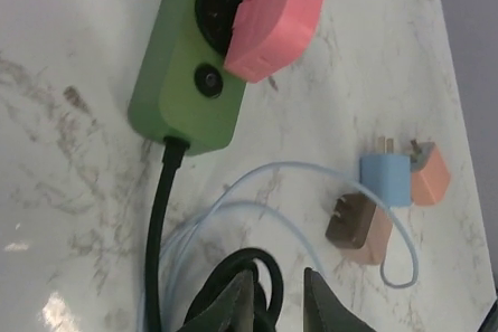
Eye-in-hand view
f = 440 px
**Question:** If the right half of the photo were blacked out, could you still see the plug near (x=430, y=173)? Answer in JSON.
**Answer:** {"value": "no"}

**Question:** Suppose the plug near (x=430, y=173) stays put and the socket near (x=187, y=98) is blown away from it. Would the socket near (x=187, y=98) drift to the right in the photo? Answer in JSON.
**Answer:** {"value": "no"}

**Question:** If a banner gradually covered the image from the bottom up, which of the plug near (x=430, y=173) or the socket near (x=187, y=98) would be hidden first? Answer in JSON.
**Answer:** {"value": "the plug"}

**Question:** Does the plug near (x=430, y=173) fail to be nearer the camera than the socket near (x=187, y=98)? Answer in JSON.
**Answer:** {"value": "yes"}

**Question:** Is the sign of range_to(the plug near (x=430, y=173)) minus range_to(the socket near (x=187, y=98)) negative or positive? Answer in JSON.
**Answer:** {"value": "positive"}

